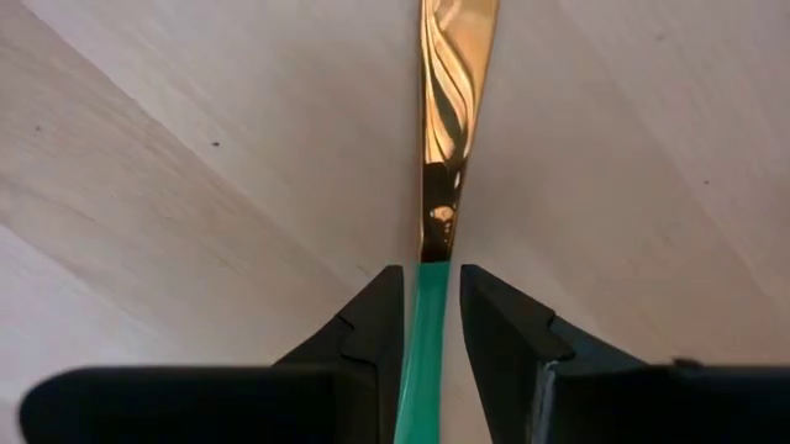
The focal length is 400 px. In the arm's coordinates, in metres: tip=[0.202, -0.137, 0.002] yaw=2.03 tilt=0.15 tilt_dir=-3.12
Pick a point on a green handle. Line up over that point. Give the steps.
Green handle: pixel (424, 358)
Going straight down, the gripper lands at: (425, 273)
Offset right in the image ≈ 0.001 m
Offset up in the image ≈ -0.028 m
Image right, in the arm's axes = (cos(yaw), sin(yaw)) = (cos(2.03), sin(2.03)) = (-0.443, 0.896)
Image up, in the arm's axes = (-sin(yaw), cos(yaw)) = (-0.896, -0.443)
Move = offset right · image right + offset up · image up = 0.001 · (-0.443, 0.896) + (-0.028) · (-0.896, -0.443) = (0.025, 0.013) m
New position = tip + move = (0.202, -0.137) + (0.025, 0.013) = (0.227, -0.124) m
Length of the move = √(0.025² + 0.013²) = 0.028 m
Lined up to begin with (within 0.02 m)? 0.028 ≥ 0.02, so no
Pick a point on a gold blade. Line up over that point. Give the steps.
Gold blade: pixel (451, 85)
Going straight down, the gripper lands at: (425, 273)
Offset right in the image ≈ 0.005 m
Offset up in the image ≈ 0.053 m
Image right, in the arm's axes = (cos(yaw), sin(yaw)) = (cos(2.03), sin(2.03)) = (-0.443, 0.896)
Image up, in the arm's axes = (-sin(yaw), cos(yaw)) = (-0.896, -0.443)
Move = offset right · image right + offset up · image up = 0.005 · (-0.443, 0.896) + 0.053 · (-0.896, -0.443) = (-0.050, -0.019) m
New position = tip + move = (0.202, -0.137) + (-0.050, -0.019) = (0.152, -0.156) m
Length of the move = √((-0.050)² + (-0.019)²) = 0.053 m
Lined up to begin with (within 0.02 m)? 0.053 ≥ 0.02, so no
